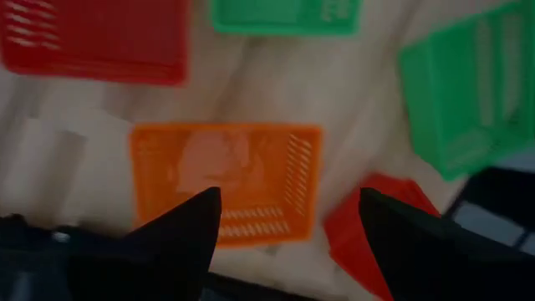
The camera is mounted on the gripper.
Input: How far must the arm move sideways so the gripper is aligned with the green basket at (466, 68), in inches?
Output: Right: 8.4 in.
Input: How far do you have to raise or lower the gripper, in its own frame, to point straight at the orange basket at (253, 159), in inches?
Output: Down: 1.8 in.
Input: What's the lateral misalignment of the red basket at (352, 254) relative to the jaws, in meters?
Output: Right: 0.085 m.
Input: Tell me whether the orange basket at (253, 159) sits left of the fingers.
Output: Yes.
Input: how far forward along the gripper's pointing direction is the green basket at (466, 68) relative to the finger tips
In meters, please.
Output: ~0.224 m.
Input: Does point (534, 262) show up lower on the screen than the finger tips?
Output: Yes.
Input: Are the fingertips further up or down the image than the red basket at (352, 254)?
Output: Up.
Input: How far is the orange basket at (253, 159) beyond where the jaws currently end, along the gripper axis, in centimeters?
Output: ~16.4 cm.
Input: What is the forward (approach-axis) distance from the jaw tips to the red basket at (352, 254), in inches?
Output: ~6.1 in.
